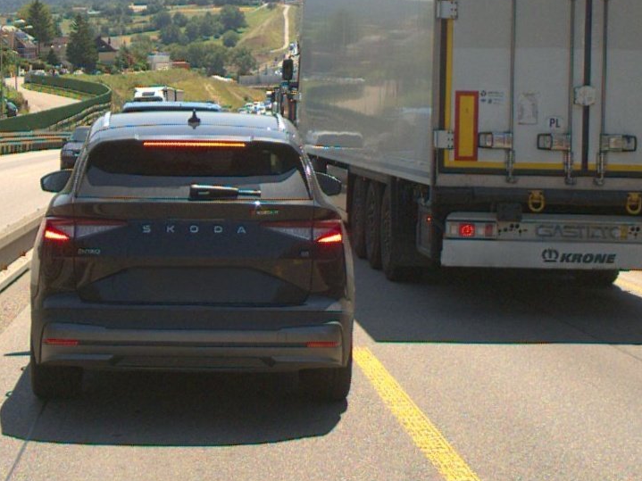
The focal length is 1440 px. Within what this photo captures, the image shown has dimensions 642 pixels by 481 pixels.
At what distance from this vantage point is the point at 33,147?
7045cm

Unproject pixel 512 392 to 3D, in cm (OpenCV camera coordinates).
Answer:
(112, 85, 870)

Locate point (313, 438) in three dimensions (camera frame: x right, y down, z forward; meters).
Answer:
(-0.04, 0.94, 7.33)

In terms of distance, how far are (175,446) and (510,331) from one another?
481 cm

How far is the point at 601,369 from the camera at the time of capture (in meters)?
9.71

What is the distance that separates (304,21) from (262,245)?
1844 centimetres

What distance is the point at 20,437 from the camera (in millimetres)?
7176

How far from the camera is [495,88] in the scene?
11.8 meters

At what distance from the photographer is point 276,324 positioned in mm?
7200

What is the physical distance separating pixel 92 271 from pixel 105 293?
137mm

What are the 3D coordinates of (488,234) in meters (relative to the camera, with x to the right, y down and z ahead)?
(1.38, -0.05, 12.02)

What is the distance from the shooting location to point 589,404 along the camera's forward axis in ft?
27.5

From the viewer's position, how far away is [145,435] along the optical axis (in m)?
7.31

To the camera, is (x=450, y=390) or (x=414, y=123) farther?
(x=414, y=123)

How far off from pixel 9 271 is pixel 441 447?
26.1ft

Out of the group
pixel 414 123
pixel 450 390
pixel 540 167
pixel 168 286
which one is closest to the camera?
pixel 168 286

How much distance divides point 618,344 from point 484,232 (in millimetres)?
1617

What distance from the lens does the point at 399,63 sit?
1441 centimetres

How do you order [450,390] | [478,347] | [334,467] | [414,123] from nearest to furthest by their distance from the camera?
[334,467]
[450,390]
[478,347]
[414,123]

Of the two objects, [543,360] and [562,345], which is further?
[562,345]

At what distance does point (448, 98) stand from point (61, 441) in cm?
560

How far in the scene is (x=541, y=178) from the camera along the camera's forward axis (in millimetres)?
11915

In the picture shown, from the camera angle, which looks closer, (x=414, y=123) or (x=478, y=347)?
(x=478, y=347)
